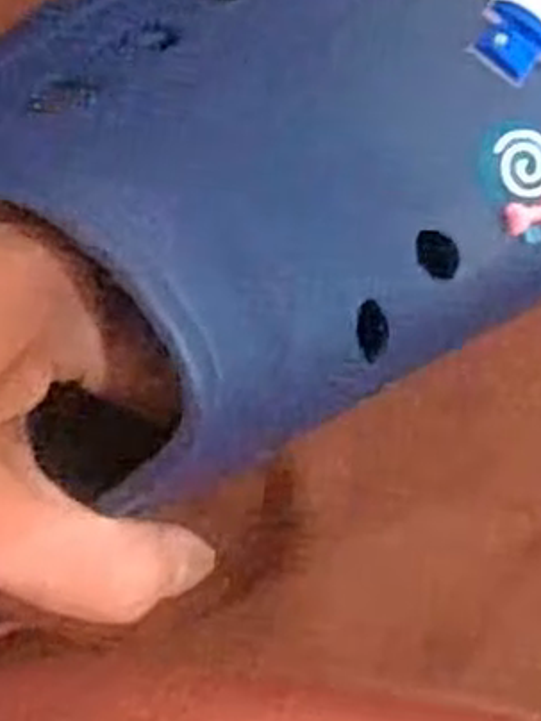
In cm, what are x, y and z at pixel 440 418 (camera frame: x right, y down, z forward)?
(4.4, 1.5, 33.5)

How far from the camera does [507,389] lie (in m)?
0.34

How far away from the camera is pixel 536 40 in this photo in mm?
263

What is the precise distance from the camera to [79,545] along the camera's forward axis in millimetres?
240

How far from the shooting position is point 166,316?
218 millimetres

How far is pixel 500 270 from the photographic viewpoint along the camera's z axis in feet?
0.87

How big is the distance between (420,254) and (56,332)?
0.244 feet

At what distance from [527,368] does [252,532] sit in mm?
84

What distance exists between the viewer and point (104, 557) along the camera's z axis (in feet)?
0.80

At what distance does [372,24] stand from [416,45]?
0.01 metres

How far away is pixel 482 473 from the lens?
335 millimetres

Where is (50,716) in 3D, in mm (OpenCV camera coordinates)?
(-56, 90, 337)

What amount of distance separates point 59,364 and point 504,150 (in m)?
0.10

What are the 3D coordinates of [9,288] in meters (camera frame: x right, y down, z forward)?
(-0.048, -0.013, 0.232)

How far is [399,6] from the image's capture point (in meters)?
0.27

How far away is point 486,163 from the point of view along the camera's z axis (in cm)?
26.2
